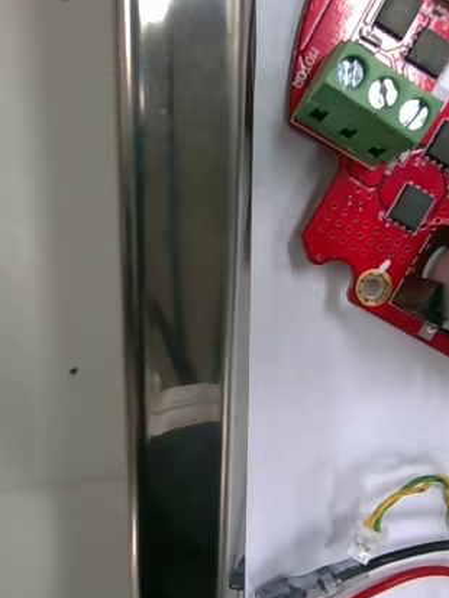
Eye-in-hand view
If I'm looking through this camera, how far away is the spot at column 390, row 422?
Around 5.1 inches
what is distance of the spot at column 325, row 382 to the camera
Around 4.9 inches
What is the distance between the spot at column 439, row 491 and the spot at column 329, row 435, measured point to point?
Around 1.3 inches
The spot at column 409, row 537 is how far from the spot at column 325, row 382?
Around 1.9 inches
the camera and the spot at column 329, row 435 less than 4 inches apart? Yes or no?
No
